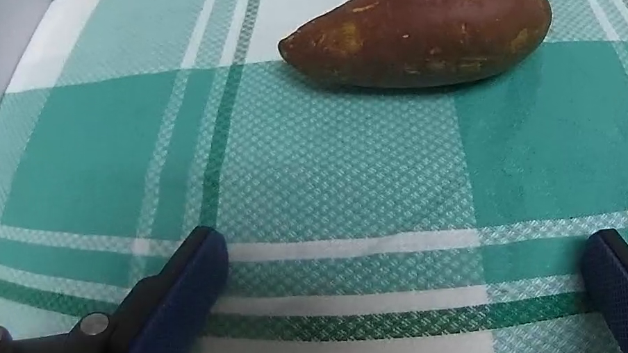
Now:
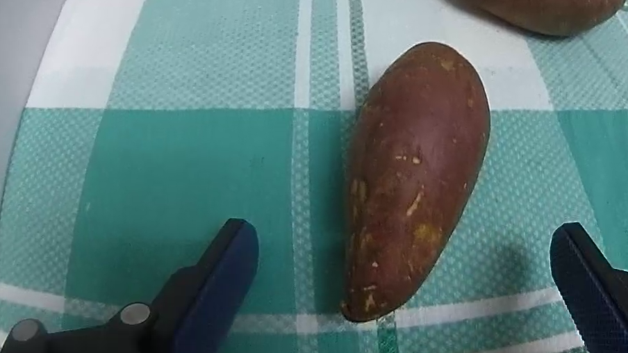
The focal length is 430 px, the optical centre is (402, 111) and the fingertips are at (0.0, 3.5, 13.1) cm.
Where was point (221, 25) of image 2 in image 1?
[147, 10]
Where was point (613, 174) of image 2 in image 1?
[506, 111]
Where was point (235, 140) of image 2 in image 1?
[130, 98]
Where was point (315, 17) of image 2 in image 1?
out of view
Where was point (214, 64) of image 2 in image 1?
[132, 42]
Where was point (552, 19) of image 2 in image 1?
out of view
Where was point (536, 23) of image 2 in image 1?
out of view
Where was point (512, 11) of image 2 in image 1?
out of view
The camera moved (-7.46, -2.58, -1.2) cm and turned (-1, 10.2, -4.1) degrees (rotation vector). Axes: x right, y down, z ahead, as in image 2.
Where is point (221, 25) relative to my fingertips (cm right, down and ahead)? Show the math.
In image 1: (147, 10)
Lens distortion: too large to triangulate
Depth ≈ 16.6 cm
Right of the camera ≈ -7.6 cm
Down from the camera ≈ -3.6 cm
From the fingertips = (right, down, depth) - fingertips = (-7.6, -3.6, 16.6) - (0.0, 3.5, 13.1) = (-7.6, -7.1, 3.5) cm
Would closing now pinch that exact spot? no
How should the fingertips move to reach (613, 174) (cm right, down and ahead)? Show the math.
In image 1: (506, 111)
Lens distortion: too large to triangulate
Depth ≈ 15.4 cm
Right of the camera ≈ 8.3 cm
Down from the camera ≈ 2.5 cm
From the fingertips = (right, down, depth) - fingertips = (8.3, 2.5, 15.4) - (0.0, 3.5, 13.1) = (8.3, -1.0, 2.3) cm
Would closing now pinch that exact spot? no
